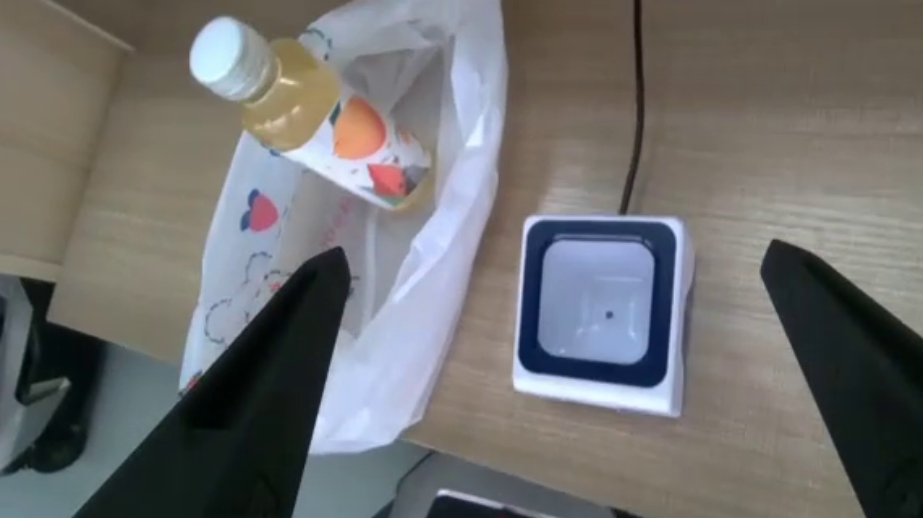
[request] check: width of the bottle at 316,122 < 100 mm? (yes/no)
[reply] yes
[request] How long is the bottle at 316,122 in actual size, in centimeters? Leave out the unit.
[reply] 17.5
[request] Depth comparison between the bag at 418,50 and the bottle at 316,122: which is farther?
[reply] bag
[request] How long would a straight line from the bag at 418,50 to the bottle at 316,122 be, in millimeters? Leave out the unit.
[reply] 148
